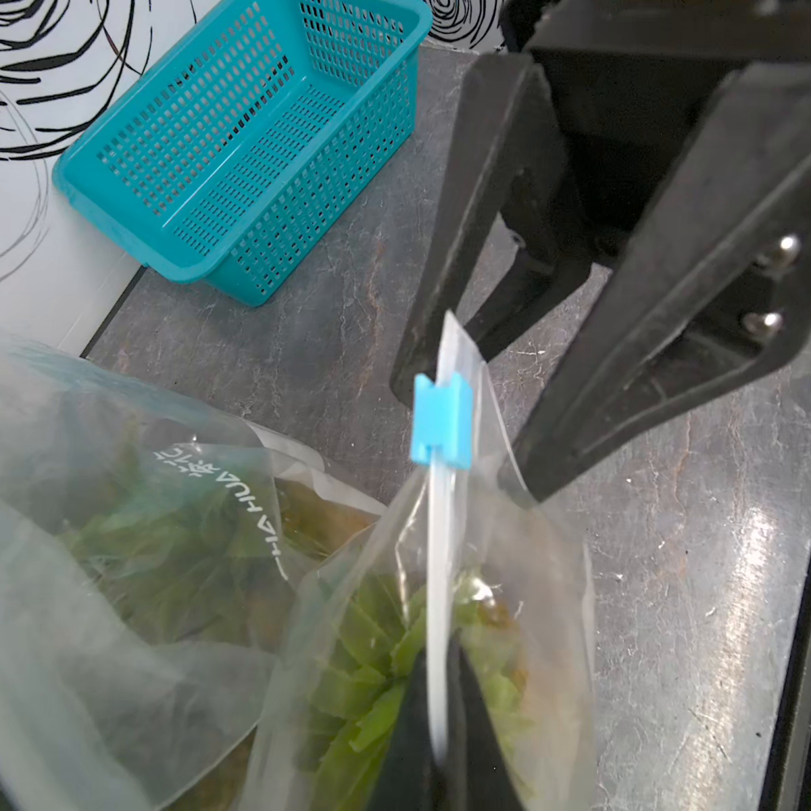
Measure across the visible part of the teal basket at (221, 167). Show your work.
Real span ≈ 25.1 cm
Edges: (178, 43), (355, 196)
Apparent span = sqrt((355 - 178)^2 + (196 - 43)^2) = 234 px
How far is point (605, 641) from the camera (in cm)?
32.7
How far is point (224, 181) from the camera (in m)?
0.562
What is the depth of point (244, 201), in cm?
54.5
